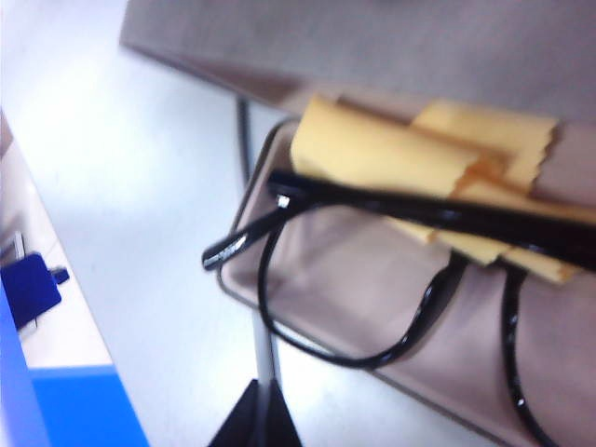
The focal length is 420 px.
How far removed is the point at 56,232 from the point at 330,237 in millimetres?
176

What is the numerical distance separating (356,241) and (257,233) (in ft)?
0.103

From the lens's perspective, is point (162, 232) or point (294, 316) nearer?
point (294, 316)

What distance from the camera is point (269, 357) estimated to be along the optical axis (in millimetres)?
153

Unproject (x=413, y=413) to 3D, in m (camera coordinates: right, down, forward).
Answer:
(0.033, 0.056, 0.126)

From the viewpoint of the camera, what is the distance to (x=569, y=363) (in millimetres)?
104

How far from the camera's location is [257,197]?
0.505ft

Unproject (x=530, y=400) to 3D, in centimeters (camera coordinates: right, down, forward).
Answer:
(5.7, 4.5, 10.6)

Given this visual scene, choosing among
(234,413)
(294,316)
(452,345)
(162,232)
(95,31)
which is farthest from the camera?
(95,31)

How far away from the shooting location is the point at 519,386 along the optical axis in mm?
107

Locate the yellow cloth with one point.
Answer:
(419, 169)

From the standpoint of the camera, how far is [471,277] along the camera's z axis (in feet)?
0.379

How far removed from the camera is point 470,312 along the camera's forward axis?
115mm

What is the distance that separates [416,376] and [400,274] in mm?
29

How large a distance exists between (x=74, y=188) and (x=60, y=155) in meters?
0.026

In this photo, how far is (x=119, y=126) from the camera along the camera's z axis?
0.721 ft

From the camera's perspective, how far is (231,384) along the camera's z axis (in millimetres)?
161
